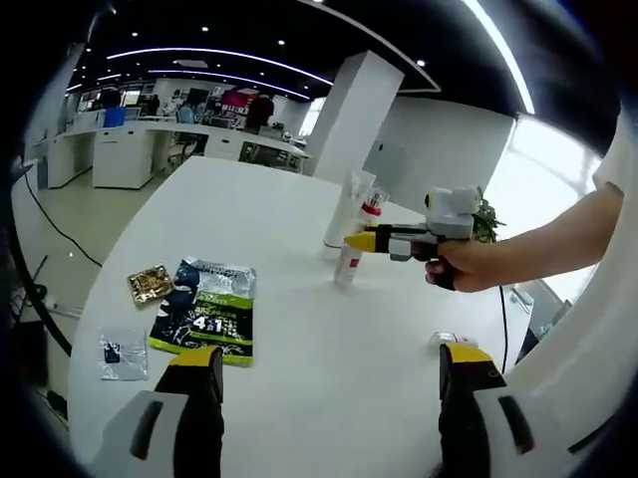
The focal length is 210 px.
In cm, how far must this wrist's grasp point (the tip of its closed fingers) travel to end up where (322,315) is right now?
16.5

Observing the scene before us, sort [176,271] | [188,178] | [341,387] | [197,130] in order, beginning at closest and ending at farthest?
1. [341,387]
2. [176,271]
3. [188,178]
4. [197,130]

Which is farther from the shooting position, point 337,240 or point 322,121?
point 322,121

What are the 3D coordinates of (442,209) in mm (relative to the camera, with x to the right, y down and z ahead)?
(152, -58, 250)

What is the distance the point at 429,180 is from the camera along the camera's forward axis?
2597 millimetres

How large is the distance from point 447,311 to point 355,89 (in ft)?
9.136

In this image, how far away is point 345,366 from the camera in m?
0.224

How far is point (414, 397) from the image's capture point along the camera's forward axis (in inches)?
8.12

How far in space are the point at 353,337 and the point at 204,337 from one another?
0.189 m

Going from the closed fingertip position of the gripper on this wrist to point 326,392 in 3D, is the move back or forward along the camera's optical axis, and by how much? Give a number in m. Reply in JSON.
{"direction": "forward", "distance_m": 0.061}

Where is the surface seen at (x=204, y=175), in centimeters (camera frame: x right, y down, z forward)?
(-40.7, -25.2, 57.4)

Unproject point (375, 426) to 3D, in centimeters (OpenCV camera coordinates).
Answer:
(4.9, 18.4, 16.2)

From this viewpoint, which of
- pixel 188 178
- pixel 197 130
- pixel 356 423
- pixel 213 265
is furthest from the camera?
pixel 197 130

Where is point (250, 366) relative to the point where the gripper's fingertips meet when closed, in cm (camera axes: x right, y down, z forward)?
(-7.6, 6.6, 5.6)

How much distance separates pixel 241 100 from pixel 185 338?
505.7cm

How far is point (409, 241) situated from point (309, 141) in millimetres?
3034

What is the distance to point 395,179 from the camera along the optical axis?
3.075 meters

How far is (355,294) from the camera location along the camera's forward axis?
35.7 centimetres

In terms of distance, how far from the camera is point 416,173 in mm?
2769

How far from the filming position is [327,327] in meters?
0.271

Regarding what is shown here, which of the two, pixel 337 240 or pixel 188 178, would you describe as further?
pixel 188 178

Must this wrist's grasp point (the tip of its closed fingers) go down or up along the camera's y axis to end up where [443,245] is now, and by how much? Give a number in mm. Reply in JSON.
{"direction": "up", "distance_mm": 60}

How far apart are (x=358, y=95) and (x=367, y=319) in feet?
9.312

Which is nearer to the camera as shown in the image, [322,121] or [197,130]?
[197,130]

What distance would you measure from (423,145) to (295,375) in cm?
334.3

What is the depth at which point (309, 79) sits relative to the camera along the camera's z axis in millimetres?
4058

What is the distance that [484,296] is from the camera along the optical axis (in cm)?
62.2
